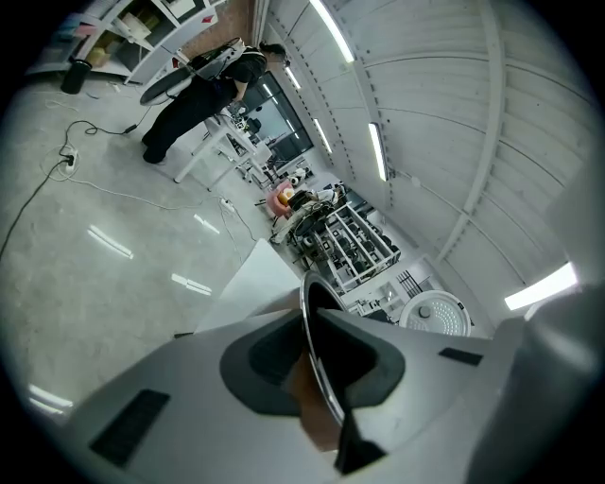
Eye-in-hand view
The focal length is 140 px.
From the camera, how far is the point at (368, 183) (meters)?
The point at (368, 183) sits about 4.023m away.
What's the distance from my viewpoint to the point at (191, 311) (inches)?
The camera is 28.2in from the point at (191, 311).
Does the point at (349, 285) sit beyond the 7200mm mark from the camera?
no
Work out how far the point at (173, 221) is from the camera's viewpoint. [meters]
Approximately 0.905m.
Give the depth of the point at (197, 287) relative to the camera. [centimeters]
Around 85.1cm.
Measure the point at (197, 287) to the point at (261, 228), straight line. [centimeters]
Just about 168.9cm.
